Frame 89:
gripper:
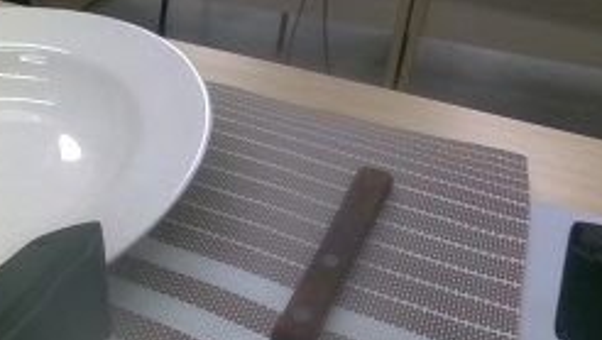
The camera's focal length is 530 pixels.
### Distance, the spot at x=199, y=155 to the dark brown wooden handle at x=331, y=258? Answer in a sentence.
A string stretched from the spot at x=199, y=155 to the dark brown wooden handle at x=331, y=258 would measure 6.1 cm.

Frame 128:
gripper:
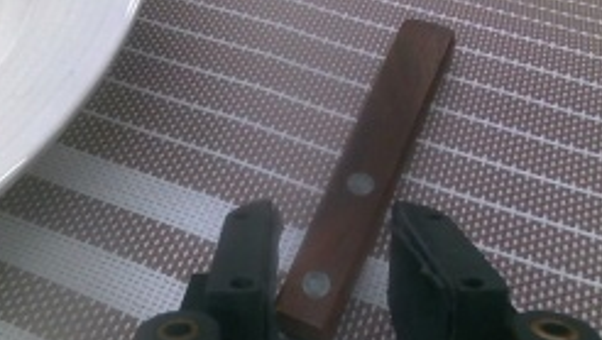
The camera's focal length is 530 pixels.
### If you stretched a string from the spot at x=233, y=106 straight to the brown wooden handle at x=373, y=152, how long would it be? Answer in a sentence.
From the spot at x=233, y=106 to the brown wooden handle at x=373, y=152 it is 4.8 cm.

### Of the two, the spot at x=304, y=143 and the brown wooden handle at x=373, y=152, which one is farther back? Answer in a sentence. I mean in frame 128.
Seen from the camera, of the spot at x=304, y=143 and the brown wooden handle at x=373, y=152 the further one is the spot at x=304, y=143.

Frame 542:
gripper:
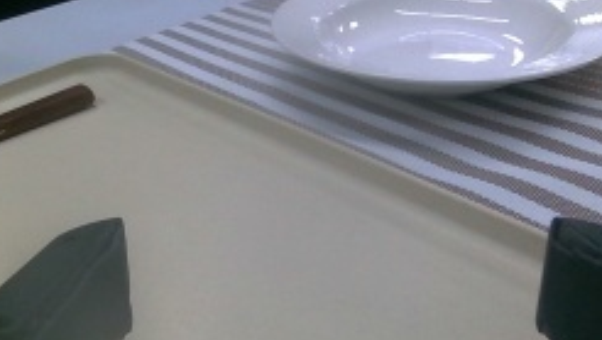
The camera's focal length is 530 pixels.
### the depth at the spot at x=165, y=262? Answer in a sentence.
In this image, the depth of the spot at x=165, y=262 is roughly 21.0 cm.

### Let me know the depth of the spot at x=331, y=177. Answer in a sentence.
The spot at x=331, y=177 is at a depth of 25.1 cm.

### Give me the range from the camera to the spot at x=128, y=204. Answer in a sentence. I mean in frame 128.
Judging by eye, the spot at x=128, y=204 is 12.6 cm from the camera.

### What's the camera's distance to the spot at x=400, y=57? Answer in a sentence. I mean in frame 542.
Seen from the camera, the spot at x=400, y=57 lies at a depth of 36.0 cm.

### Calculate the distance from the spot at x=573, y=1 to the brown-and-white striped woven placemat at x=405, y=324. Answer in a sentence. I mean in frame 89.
The segment joining the spot at x=573, y=1 and the brown-and-white striped woven placemat at x=405, y=324 has a length of 125.3 cm.

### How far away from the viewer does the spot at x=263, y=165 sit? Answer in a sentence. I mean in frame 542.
The camera sees the spot at x=263, y=165 at a depth of 26.5 cm.

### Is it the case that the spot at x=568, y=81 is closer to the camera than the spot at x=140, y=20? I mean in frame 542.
Yes.

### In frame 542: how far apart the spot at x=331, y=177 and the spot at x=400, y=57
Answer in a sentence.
Measured point to point, the spot at x=331, y=177 and the spot at x=400, y=57 are 14.4 cm apart.

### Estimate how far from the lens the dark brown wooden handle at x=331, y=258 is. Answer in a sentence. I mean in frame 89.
The estimated depth of the dark brown wooden handle at x=331, y=258 from the camera is 19.6 cm.

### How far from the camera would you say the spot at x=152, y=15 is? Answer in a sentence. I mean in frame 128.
Measured from the camera, the spot at x=152, y=15 is 16.6 cm away.

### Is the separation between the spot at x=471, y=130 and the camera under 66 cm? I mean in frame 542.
Yes.

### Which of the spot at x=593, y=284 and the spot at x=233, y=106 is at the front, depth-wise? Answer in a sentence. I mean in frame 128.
Comparing how far the spot at x=593, y=284 and the spot at x=233, y=106 are from the camera, the nearer is the spot at x=593, y=284.

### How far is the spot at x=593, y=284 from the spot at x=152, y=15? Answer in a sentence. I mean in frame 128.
The straight-line distance between the spot at x=593, y=284 and the spot at x=152, y=15 is 14.1 cm.

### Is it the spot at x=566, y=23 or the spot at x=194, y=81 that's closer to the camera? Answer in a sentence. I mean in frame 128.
Of the spot at x=566, y=23 and the spot at x=194, y=81, nearest the camera position is the spot at x=194, y=81.

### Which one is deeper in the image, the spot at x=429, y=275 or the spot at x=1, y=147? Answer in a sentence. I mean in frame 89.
From the camera's viewpoint, the farther of the spot at x=1, y=147 and the spot at x=429, y=275 is the spot at x=1, y=147.

